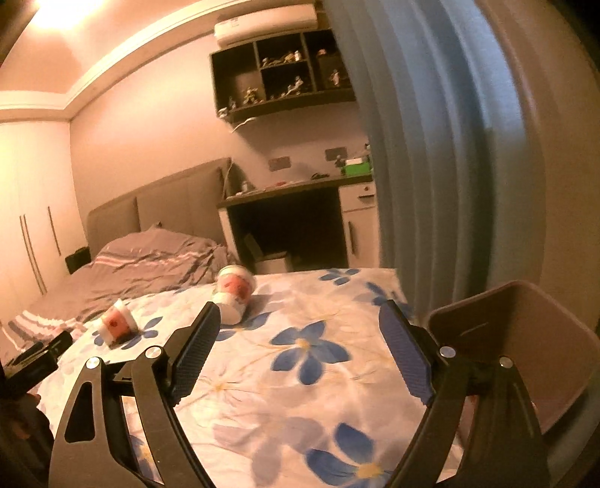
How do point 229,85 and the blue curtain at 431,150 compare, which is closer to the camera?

The blue curtain at 431,150.

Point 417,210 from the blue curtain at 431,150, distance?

250 millimetres.

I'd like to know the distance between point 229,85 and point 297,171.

920 millimetres.

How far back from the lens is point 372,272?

450 millimetres.

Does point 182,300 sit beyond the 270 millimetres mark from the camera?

Yes.

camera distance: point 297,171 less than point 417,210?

No.

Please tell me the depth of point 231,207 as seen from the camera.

1366 millimetres.

